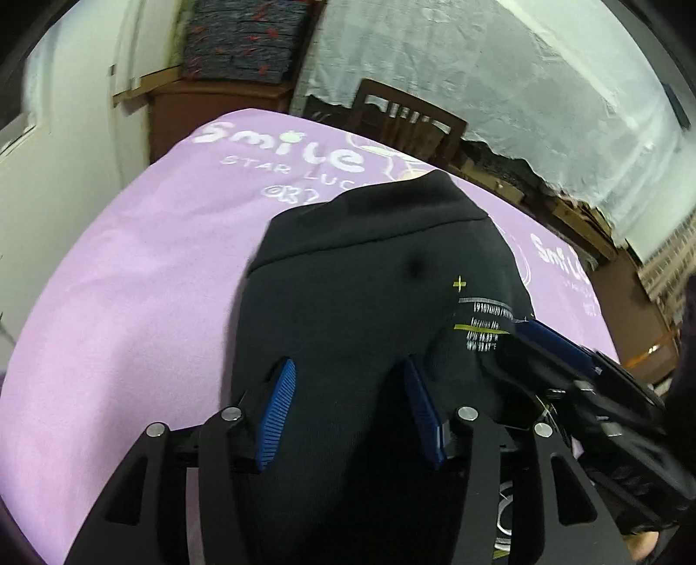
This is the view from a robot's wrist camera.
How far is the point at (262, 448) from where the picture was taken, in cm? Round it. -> Approx. 7 centimeters
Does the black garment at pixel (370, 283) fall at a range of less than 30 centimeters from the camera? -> Yes
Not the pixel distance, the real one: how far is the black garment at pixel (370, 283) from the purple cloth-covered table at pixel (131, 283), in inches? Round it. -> Approx. 7 inches
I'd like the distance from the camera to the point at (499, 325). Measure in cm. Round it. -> Approx. 13 centimeters
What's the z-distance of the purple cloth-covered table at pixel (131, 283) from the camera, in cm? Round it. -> Approx. 15 centimeters
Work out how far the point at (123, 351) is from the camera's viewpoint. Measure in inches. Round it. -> Approx. 5 inches
